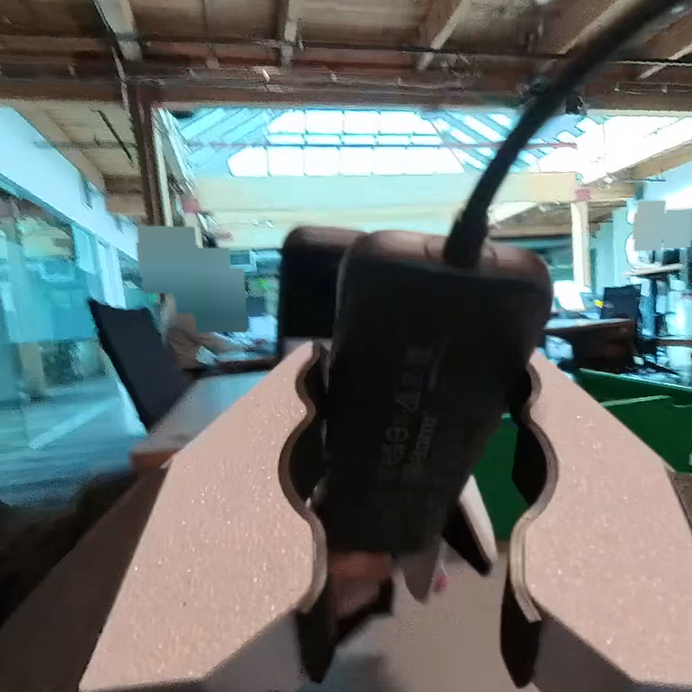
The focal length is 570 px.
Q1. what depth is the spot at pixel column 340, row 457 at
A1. About 13.6 cm.

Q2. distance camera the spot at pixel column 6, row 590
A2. About 30.2 cm.

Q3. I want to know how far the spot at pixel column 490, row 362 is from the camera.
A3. About 11.6 cm.

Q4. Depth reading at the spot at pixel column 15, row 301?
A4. About 547.4 cm.

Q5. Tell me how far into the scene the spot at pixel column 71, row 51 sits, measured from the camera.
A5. About 519.6 cm.

